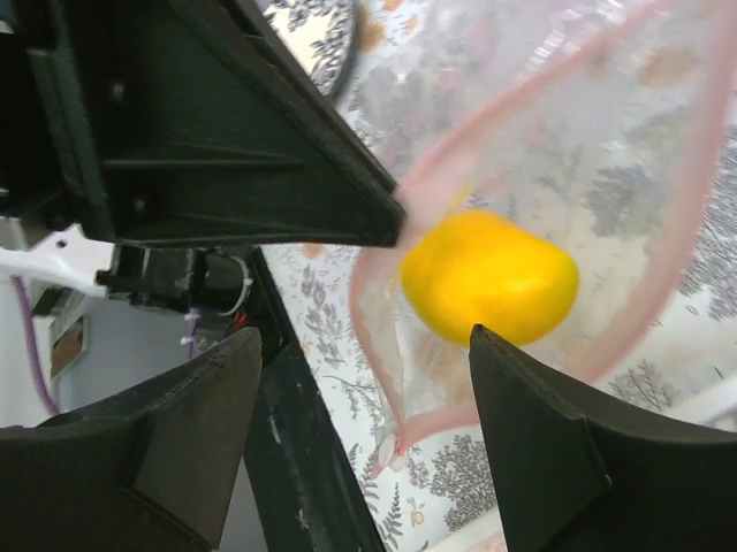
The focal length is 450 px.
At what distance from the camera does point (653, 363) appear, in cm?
25.0 cm
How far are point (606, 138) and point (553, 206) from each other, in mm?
53 mm
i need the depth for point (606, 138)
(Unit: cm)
29.1 cm
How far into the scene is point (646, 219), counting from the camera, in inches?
10.5 in
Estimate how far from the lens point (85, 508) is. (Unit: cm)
6.0 cm
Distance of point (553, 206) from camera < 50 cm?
Yes
